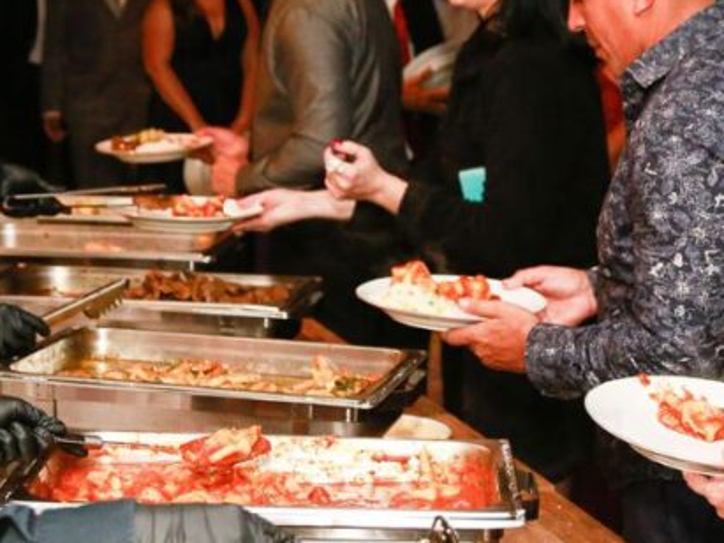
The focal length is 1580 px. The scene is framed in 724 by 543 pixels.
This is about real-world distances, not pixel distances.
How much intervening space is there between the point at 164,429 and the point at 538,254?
2.52 ft

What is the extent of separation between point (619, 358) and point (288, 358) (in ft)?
2.06

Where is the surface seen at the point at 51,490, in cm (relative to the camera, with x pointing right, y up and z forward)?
(-35, -24, 180)

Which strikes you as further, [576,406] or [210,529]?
[576,406]

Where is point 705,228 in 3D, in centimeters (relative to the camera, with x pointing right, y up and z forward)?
(44, 5, 200)

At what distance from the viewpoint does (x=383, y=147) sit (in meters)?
3.67

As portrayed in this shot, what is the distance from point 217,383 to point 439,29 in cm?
362

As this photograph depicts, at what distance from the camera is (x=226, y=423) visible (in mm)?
2225

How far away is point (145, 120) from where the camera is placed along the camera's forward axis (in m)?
6.22

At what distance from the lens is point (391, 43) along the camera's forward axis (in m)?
3.61

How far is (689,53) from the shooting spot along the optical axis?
212 centimetres

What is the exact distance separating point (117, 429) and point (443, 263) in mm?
881

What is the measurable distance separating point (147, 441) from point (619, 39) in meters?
0.89

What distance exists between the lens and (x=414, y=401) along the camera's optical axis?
7.65 ft

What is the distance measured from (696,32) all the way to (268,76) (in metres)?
1.69

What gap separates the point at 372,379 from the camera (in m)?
2.40

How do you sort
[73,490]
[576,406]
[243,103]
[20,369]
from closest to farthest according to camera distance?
[73,490], [20,369], [576,406], [243,103]

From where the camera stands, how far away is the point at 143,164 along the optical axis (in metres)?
5.86

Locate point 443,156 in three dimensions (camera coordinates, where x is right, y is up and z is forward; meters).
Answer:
(0.15, 0.21, 2.93)

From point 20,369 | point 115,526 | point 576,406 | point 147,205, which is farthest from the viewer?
point 147,205

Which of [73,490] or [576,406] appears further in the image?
[576,406]

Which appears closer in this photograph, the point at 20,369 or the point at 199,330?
the point at 20,369

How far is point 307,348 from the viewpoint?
2.54 metres
